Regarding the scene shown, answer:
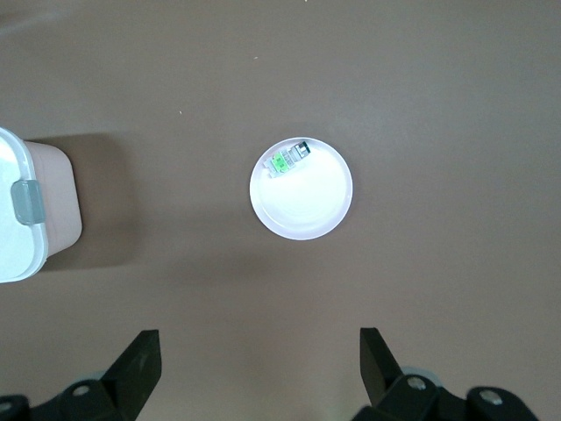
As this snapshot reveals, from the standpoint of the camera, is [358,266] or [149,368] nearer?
[149,368]

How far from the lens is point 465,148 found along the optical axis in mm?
601

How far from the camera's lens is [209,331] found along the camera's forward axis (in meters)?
0.675

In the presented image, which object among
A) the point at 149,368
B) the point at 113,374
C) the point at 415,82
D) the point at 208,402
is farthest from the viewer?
the point at 208,402

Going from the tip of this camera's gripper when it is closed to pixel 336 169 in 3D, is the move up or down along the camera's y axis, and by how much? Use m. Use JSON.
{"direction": "up", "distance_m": 0.136}

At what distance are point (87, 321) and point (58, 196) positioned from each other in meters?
0.273

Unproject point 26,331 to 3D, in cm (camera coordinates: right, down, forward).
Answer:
(-53.0, 24.7, 69.6)

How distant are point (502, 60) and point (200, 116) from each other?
538mm

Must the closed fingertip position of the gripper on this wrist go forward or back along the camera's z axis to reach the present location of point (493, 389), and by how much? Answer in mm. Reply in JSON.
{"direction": "back", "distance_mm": 67}

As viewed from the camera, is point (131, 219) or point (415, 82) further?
point (131, 219)

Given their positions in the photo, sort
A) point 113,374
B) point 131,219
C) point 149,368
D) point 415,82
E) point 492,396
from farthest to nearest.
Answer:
1. point 131,219
2. point 415,82
3. point 149,368
4. point 113,374
5. point 492,396

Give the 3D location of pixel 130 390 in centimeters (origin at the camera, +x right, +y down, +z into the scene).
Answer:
(-5.4, 6.4, 12.0)

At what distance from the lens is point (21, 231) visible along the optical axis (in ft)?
1.644

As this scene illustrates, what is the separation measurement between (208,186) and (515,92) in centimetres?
57.0

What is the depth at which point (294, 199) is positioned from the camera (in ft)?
2.059

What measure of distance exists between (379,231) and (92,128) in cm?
57.1

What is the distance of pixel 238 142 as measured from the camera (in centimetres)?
62.1

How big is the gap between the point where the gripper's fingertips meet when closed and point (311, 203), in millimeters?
474

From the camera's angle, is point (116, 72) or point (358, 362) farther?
point (358, 362)

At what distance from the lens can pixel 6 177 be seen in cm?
49.1

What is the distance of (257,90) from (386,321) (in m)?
0.496

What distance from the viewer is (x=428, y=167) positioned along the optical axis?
1.999ft

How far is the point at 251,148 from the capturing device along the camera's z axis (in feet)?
2.040

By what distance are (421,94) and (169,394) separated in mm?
764

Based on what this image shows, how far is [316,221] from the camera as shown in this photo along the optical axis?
2.068 ft

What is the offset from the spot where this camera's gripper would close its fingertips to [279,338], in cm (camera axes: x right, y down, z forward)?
(0.4, 19.0, 50.5)

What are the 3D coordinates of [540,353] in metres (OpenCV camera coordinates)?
(0.496, 0.273, 0.646)
